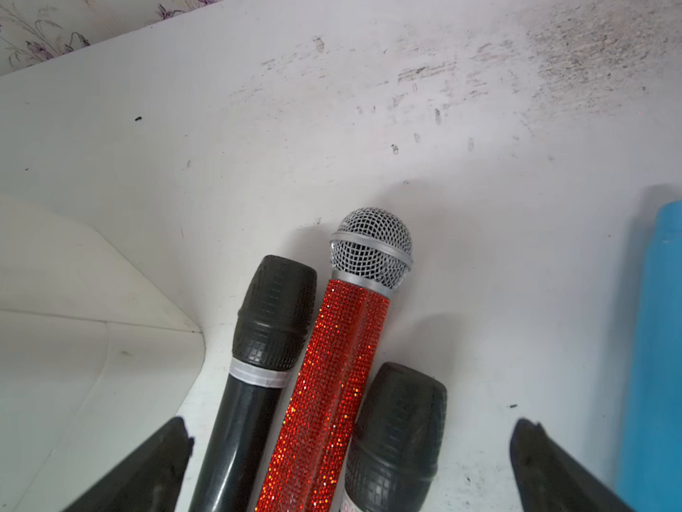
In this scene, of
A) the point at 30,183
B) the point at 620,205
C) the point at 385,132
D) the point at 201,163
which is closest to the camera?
the point at 620,205

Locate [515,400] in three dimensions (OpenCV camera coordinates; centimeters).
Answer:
(9.8, 7.6, 17.8)

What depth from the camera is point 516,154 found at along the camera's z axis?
216 mm

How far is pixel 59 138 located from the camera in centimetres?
34.8

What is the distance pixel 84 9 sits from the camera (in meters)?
0.393

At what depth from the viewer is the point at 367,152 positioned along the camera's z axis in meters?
0.246

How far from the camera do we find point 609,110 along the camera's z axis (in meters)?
0.209

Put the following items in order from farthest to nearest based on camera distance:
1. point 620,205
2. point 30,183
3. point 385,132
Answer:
point 30,183 → point 385,132 → point 620,205

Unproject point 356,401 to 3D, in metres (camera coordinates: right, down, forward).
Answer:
(0.009, 0.073, 0.172)

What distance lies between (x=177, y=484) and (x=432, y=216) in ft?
0.621

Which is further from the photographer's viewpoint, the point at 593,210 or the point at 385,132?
the point at 385,132

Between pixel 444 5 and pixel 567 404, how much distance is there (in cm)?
29.1

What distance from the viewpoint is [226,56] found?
12.49 inches

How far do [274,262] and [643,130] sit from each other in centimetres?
24.6

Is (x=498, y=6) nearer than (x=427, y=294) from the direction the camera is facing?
No

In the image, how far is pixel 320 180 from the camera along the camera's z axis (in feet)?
0.818

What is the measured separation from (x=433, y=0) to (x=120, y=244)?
0.336 metres

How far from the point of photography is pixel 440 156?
0.230 m

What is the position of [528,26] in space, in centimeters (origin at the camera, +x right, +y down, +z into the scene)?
(14.4, -16.4, 24.2)

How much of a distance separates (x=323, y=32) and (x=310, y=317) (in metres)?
0.248

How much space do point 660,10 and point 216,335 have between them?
0.383 m

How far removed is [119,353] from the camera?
161 millimetres
